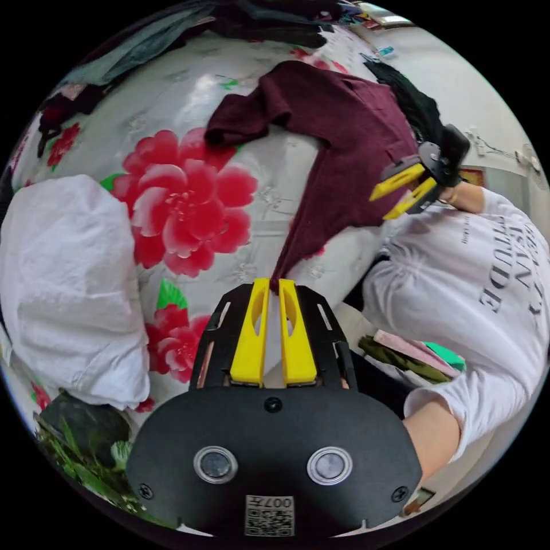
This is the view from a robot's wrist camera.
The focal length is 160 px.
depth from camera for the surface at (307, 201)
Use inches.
Depth: 9.5 in.
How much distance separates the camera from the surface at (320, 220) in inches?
Its depth is about 10.4 in.
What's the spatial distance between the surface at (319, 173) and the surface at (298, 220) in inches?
Close to 4.0 in.
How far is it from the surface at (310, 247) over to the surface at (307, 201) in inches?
Around 3.0 in.
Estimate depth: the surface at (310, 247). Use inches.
Maybe 10.3 in.
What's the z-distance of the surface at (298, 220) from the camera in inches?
It's roughly 9.4 in from the lens.
